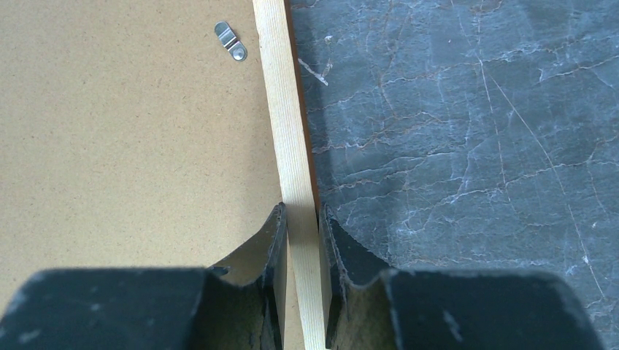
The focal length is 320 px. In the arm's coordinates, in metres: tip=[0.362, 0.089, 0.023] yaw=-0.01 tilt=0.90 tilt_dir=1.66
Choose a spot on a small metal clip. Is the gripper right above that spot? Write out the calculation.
Small metal clip: at (228, 39)
Where the gripper would land: (304, 211)
Error right in the image ~ -0.039 m
Error up in the image ~ 0.087 m
Image right, in the arm's axes = (cos(yaw), sin(yaw)) = (cos(-0.01), sin(-0.01)) = (1.000, -0.010)
Image up, in the arm's axes = (-sin(yaw), cos(yaw)) = (0.010, 1.000)
Move = error right * image right + error up * image up = -0.039 * (1.000, -0.010) + 0.087 * (0.010, 1.000) = (-0.038, 0.087) m
Target = tip + move = (0.362, 0.089) + (-0.038, 0.087) = (0.324, 0.176) m
Distance to move = sqrt((-0.038)**2 + 0.087**2) = 0.095 m
Lined up (within 0.02 m)? 0.095 >= 0.02, so no
